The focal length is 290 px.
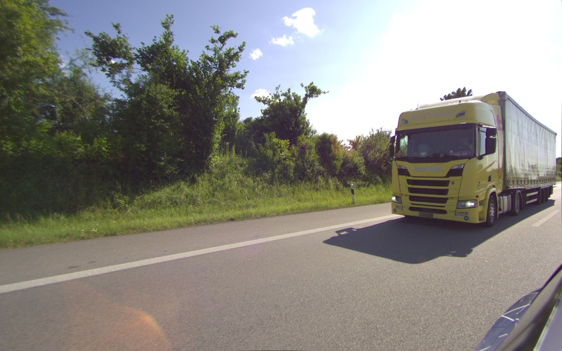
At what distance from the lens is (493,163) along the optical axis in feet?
27.2

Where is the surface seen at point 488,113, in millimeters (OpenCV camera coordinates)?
(6033, -1610, 8284)

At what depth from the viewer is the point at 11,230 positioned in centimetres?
632

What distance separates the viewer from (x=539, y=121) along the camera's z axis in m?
13.4

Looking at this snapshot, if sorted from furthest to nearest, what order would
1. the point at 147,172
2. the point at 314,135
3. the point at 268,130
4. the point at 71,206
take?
the point at 314,135
the point at 268,130
the point at 147,172
the point at 71,206

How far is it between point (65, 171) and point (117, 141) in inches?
77.4

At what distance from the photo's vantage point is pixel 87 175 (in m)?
10.7

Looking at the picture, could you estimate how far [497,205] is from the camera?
8418 millimetres

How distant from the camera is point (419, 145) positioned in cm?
1004

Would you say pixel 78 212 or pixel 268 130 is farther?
pixel 268 130

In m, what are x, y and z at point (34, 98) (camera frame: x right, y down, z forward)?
(-9.80, -2.86, 11.71)

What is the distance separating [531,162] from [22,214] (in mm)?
18191

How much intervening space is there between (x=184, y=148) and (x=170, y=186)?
2.79 metres

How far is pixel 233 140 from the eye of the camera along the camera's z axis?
60.2 feet

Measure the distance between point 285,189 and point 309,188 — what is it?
1913 mm

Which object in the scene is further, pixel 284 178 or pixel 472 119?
pixel 284 178

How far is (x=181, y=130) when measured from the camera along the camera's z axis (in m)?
13.0

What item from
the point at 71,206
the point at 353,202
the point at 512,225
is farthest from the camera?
the point at 353,202

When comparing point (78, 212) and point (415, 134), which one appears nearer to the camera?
point (78, 212)

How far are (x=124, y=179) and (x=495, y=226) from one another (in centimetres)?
1240

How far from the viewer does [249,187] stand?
47.3 feet

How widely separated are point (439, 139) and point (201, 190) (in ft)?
31.0

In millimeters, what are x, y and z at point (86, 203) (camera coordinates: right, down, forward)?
(-6269, 975, 9532)
